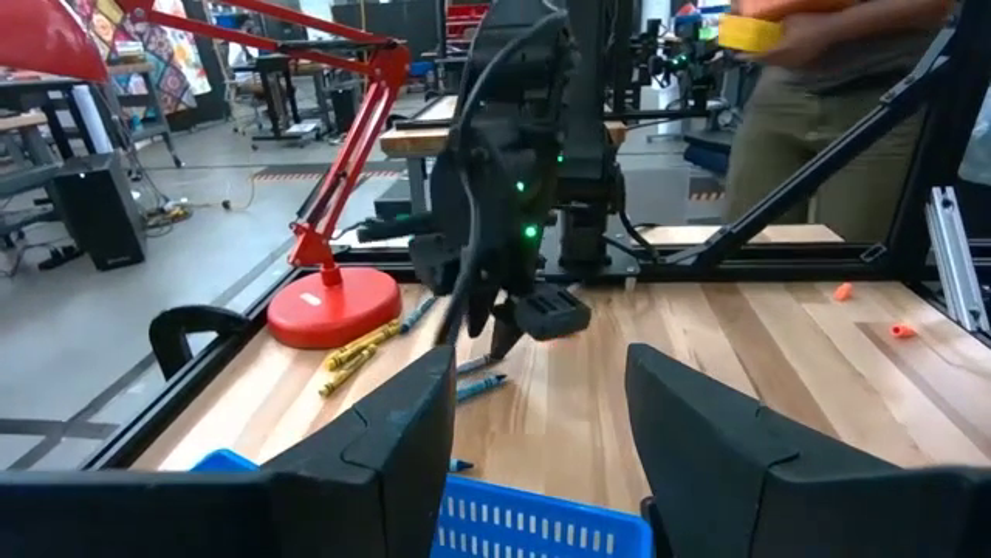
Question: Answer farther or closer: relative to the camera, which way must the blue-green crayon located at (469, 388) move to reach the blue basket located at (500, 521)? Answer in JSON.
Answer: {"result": "closer"}

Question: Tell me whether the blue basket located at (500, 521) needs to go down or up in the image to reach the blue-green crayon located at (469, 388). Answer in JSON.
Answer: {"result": "up"}

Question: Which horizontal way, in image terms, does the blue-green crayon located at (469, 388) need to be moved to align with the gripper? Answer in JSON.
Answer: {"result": "right"}

